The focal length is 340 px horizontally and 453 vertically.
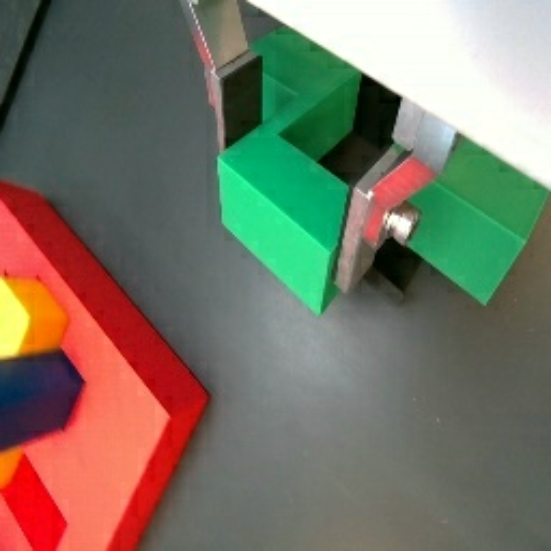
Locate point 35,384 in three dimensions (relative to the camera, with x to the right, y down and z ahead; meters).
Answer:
(-0.145, 0.050, 0.208)

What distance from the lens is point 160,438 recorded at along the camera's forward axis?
21.3cm

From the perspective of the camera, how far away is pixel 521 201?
148 mm

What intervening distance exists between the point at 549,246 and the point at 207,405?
23.7 centimetres

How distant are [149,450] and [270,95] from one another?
0.594 feet

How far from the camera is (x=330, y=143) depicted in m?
0.208

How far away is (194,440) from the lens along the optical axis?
262 millimetres

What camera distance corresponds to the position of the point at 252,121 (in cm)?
17.2

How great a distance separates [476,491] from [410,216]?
163 millimetres

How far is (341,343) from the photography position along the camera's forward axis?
9.01 inches

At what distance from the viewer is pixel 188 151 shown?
10.83 inches

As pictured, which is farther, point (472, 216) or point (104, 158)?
point (104, 158)

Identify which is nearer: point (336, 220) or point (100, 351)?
point (336, 220)

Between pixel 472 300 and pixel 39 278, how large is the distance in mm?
300

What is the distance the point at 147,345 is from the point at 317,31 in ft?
0.710

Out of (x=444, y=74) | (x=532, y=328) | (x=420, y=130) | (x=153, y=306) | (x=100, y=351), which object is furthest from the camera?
(x=153, y=306)

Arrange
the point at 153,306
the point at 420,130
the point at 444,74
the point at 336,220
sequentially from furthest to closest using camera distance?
the point at 153,306 > the point at 336,220 > the point at 420,130 > the point at 444,74

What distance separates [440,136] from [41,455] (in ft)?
0.948

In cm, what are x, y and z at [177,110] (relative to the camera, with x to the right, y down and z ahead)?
(-7.6, -10.5, 28.0)

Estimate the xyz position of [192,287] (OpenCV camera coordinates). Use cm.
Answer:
(-6.1, 0.6, 26.9)

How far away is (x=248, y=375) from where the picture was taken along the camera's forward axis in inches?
9.84

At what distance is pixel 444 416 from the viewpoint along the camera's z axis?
20.6cm

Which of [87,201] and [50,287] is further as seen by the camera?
[87,201]
